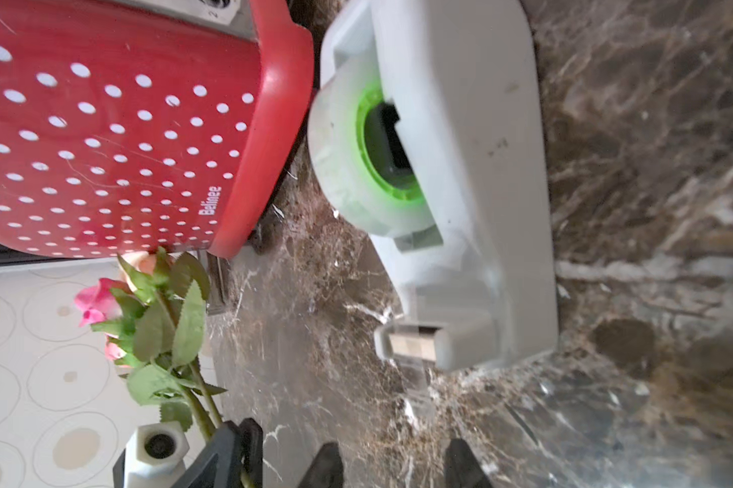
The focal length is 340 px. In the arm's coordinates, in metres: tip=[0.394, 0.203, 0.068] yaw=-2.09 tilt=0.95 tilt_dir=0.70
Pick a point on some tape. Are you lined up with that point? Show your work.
Tape: pixel (476, 174)
Where the gripper would land if lowered vertically: (514, 392)
Gap right in the image ≈ 0.007 m, ignoring height (the point only appears left of the landing spot because of the viewpoint)
Gap up in the image ≈ 0.073 m
Image right, in the arm's axes = (cos(yaw), sin(yaw)) = (cos(-2.09), sin(-2.09)) = (-0.496, -0.868)
Image up, in the arm's axes = (-sin(yaw), cos(yaw)) = (0.868, -0.496)
Move = gap right * image right + gap up * image up = 0.007 * (-0.496, -0.868) + 0.073 * (0.868, -0.496) = (0.060, -0.042) m
Target = tip + move = (0.394, 0.203) + (0.060, -0.042) = (0.454, 0.161) m
Length of the move = sqrt(0.060^2 + (-0.042)^2) = 0.073 m
Lined up (within 0.02 m)? 0.073 >= 0.02, so no
